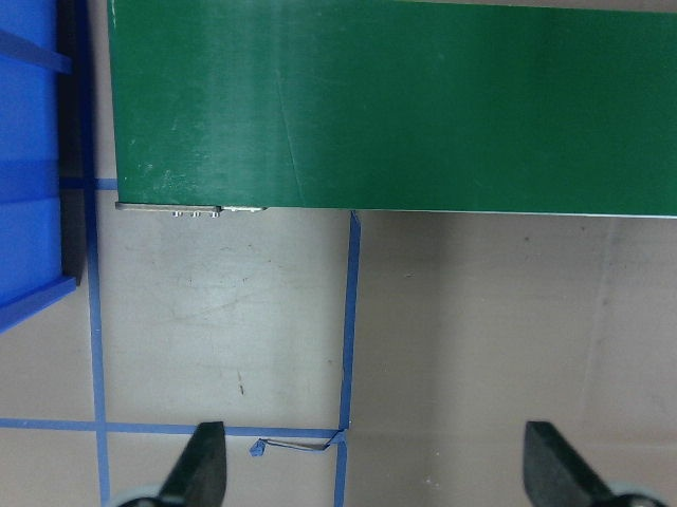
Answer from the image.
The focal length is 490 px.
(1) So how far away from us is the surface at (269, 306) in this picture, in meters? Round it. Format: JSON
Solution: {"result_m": 0.46}
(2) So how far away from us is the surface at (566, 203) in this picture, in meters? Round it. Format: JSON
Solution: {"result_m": 0.38}
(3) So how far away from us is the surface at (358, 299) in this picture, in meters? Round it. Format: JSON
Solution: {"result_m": 0.46}
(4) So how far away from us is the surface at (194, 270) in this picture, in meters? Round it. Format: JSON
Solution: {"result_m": 0.46}
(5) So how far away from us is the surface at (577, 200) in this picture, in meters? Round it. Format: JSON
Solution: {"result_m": 0.38}
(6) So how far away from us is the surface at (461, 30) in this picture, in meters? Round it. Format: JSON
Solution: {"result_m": 0.35}
